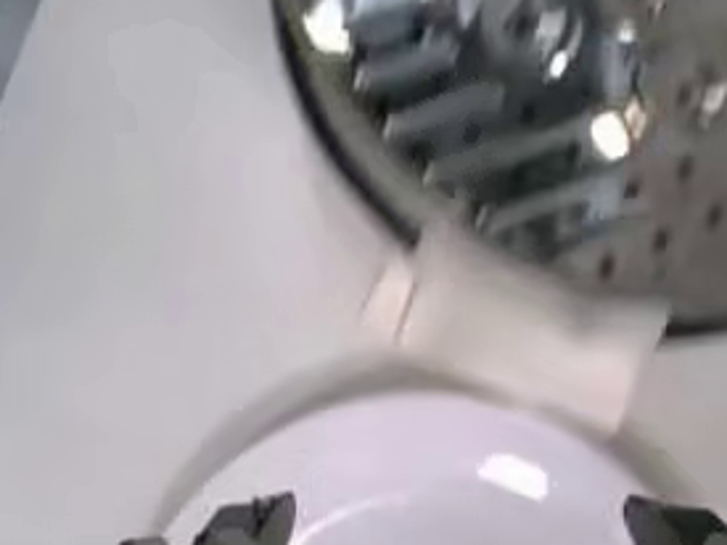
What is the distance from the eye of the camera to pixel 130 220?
48.9 centimetres

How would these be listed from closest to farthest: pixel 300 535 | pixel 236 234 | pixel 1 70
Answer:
pixel 300 535 → pixel 236 234 → pixel 1 70

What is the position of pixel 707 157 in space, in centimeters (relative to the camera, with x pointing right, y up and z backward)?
(14.0, 4.6, -34.9)

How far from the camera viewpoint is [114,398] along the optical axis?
1.535 ft

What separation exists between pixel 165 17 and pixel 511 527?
0.344m

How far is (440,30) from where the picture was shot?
0.353 metres

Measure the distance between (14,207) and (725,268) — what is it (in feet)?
1.200

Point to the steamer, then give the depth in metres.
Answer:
(442, 56), 0.351 metres

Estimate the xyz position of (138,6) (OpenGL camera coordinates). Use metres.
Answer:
(-0.127, 0.151, -0.518)

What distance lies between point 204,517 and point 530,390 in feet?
0.710

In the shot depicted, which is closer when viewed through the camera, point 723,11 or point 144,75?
point 723,11

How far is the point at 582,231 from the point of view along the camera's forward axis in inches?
13.45

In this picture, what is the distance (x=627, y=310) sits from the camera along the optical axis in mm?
279

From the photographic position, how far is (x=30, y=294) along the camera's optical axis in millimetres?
479

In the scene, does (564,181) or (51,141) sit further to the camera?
(51,141)

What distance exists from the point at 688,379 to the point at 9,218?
38.2 centimetres

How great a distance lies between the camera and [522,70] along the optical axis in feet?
1.152

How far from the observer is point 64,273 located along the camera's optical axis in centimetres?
48.2
